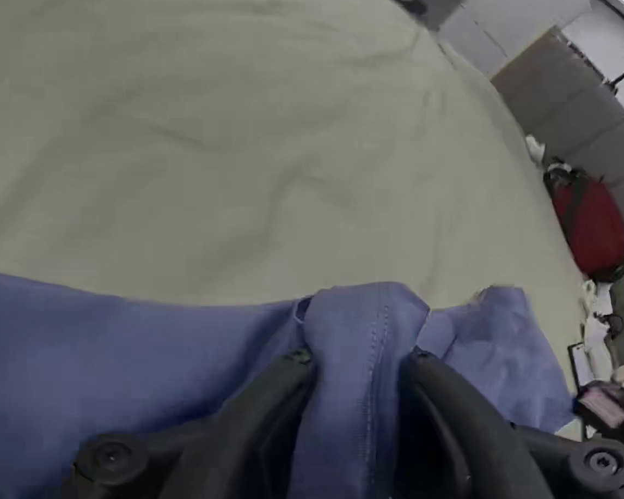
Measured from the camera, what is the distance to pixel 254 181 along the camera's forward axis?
0.580 ft

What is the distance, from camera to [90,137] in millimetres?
129

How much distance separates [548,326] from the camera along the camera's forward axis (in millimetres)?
328

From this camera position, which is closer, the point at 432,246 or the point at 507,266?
the point at 432,246

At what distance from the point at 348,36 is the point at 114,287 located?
0.41 meters

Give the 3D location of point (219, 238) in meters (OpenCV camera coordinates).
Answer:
(-0.046, -0.005, 0.152)

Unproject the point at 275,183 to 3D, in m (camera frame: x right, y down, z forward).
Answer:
(-0.023, -0.039, 0.184)

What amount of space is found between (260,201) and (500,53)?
3.54 metres

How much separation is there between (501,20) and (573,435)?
11.078 ft

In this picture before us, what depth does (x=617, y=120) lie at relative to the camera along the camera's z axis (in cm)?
52.9

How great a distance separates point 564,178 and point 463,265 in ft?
2.14

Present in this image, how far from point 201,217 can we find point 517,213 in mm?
474

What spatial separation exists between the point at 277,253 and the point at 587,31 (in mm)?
8270

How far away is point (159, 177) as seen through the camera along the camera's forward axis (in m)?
0.14

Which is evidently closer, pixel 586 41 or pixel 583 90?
pixel 583 90

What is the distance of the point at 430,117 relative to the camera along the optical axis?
0.38 meters

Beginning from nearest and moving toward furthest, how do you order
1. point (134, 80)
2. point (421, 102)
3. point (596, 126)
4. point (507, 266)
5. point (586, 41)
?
point (134, 80) → point (507, 266) → point (421, 102) → point (596, 126) → point (586, 41)

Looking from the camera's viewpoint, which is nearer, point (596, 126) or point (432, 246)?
point (432, 246)

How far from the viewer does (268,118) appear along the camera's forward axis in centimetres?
20.4

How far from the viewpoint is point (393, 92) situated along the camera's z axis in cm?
34.4

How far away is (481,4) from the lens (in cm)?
196.1

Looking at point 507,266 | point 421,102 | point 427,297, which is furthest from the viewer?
point 421,102

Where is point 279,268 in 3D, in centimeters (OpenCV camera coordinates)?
(-1.7, 1.0, 16.3)
